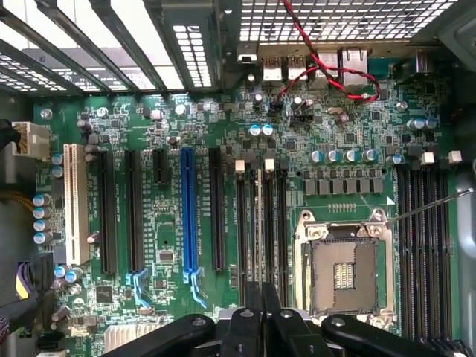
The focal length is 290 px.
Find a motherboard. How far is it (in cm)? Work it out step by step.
Position in the image: (175, 198)
Edges: (35, 227), (452, 204)
Size in pixels = sqrt((452 - 35)**2 + (227 - 204)**2) = 418 px
Physical size ~ 31.6 cm
Distance = focal length * physical size / size in pixels = 290 * 31.6 / 418 = 21.9 cm
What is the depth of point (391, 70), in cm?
22.2
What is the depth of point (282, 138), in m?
0.225
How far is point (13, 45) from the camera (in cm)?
14.4
